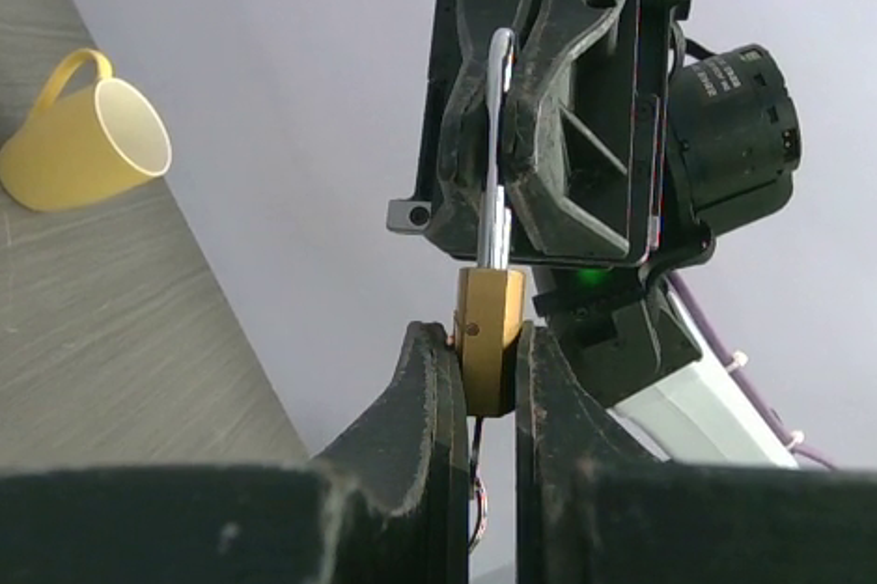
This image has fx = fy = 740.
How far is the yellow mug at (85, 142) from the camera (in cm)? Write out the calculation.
True size ≈ 12.0 cm
Endpoints: (22, 203), (138, 92)
Apparent size = √((138 - 22)² + (203 - 92)²) = 161 px
Distance = focal length × true size / apparent size = 740 × 12.0 / 161 = 55.2 cm
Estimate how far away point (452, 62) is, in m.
0.209
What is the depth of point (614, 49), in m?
0.204
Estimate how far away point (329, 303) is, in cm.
83.4
